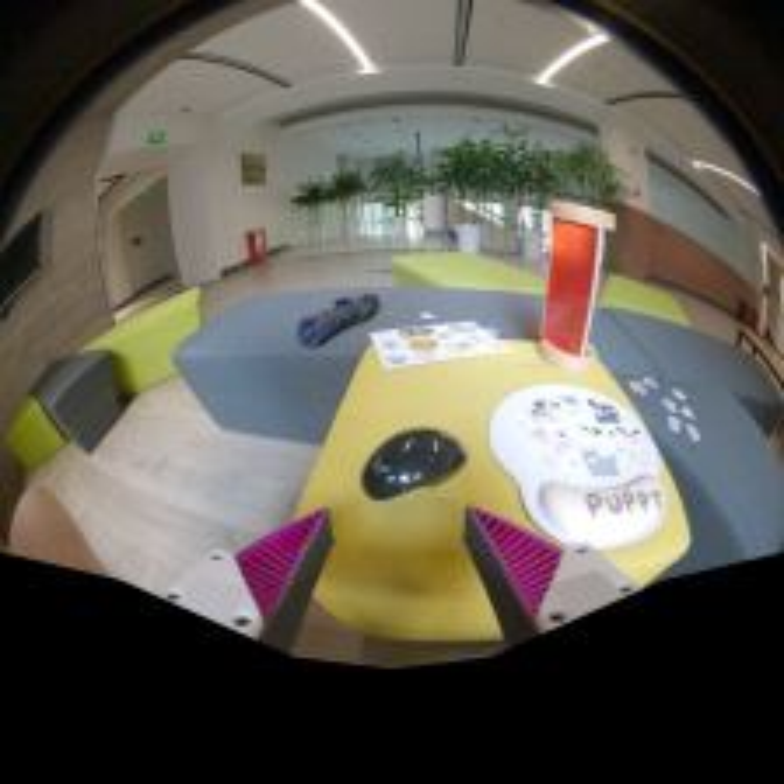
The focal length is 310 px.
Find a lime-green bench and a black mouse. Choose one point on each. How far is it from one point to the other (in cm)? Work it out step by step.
Lime-green bench: pixel (141, 341), depth ~ 114.2 cm
Black mouse: pixel (414, 460), depth ~ 25.9 cm
Gap across the image ~ 133.5 cm
Depth gap = 114.2 - 25.9 = 88.3 cm
Distance = sqrt(gap across the image**2 + depth gap**2) = sqrt(133.5**2 + 88.3**2) = 160.1 cm
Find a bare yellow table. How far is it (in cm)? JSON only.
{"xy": [369, 526], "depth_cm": 23.9}
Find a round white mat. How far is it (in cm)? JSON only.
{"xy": [579, 453], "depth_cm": 27.5}
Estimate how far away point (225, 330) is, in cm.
79.8
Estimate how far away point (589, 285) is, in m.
0.338
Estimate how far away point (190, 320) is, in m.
1.294
